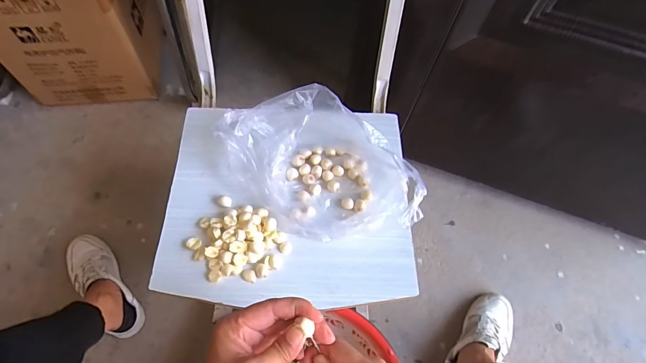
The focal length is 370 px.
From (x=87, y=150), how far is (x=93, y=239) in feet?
0.834

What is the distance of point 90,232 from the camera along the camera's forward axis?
0.809m

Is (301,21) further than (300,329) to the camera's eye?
Yes

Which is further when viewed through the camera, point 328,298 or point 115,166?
point 115,166

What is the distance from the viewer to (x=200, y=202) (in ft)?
1.616

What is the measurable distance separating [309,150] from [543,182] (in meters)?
0.602

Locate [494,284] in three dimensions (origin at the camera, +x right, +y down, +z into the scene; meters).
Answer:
(0.376, 0.227, 0.822)

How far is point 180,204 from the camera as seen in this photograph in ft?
1.602

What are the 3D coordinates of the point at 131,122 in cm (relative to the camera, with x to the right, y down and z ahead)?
(-51.2, -15.7, 95.2)

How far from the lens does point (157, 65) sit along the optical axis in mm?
1036

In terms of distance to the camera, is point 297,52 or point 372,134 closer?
point 372,134

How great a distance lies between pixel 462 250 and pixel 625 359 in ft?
1.205

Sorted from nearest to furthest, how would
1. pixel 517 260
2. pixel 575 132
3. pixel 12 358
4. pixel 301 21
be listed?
pixel 12 358, pixel 575 132, pixel 517 260, pixel 301 21

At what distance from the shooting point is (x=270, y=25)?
1.057 m

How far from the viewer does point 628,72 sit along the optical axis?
56.5 cm

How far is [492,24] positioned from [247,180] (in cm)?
43.4

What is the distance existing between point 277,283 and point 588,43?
55.0 cm

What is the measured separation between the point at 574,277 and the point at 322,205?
668mm

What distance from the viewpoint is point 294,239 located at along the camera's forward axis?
1.557 ft

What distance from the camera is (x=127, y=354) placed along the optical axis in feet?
2.312

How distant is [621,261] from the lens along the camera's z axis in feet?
2.756

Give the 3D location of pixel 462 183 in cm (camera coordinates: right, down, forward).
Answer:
(34.5, 0.6, 93.2)

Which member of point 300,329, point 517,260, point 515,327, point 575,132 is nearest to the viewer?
point 300,329
